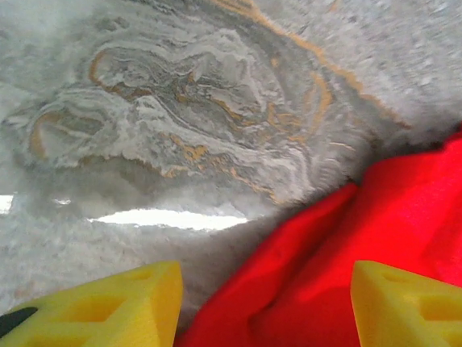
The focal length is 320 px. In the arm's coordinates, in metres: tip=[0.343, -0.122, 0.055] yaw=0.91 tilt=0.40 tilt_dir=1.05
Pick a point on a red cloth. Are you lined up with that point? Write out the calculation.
Red cloth: pixel (407, 219)
Where the gripper would land: (231, 218)
Error right in the image ≈ 0.072 m
Error up in the image ≈ -0.008 m
Image right, in the arm's axes = (cos(yaw), sin(yaw)) = (cos(0.91), sin(0.91)) = (0.614, 0.790)
Image up, in the arm's axes = (-sin(yaw), cos(yaw)) = (-0.790, 0.614)
Move = error right · image right + error up · image up = 0.072 · (0.614, 0.790) + (-0.008) · (-0.790, 0.614) = (0.051, 0.052) m
Target = tip + move = (0.343, -0.122) + (0.051, 0.052) = (0.394, -0.070) m
Length of the move = √(0.051² + 0.052²) = 0.073 m
Lined up (within 0.02 m)? 0.073 ≥ 0.02, so no
